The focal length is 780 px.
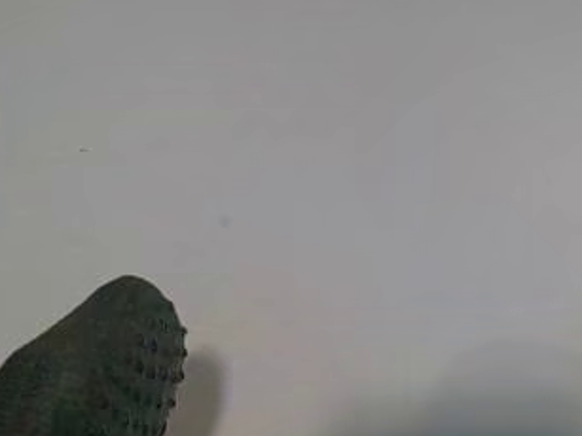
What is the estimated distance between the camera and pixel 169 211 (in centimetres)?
17.1

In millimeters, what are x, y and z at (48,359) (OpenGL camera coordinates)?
(-23, -14, -75)

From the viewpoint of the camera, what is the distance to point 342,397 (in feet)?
0.394

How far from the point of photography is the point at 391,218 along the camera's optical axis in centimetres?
15.1

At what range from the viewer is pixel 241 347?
0.436 ft

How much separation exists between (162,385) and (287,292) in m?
0.052

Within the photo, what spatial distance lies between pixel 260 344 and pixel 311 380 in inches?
0.51

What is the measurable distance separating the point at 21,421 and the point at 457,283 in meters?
0.085

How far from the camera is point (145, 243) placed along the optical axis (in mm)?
163

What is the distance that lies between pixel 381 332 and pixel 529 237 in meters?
0.034

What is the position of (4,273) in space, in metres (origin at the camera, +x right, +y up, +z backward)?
(-0.060, -0.012, -0.165)

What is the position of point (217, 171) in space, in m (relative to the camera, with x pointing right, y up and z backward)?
(-0.017, 0.010, -0.179)

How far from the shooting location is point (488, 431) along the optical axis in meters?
0.108

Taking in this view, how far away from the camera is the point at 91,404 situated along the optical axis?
7.2 centimetres

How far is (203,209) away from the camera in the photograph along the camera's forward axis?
16.9 centimetres

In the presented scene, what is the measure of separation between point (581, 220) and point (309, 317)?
0.174 ft

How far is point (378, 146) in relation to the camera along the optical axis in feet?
0.562

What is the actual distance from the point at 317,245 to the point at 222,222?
2.4 cm
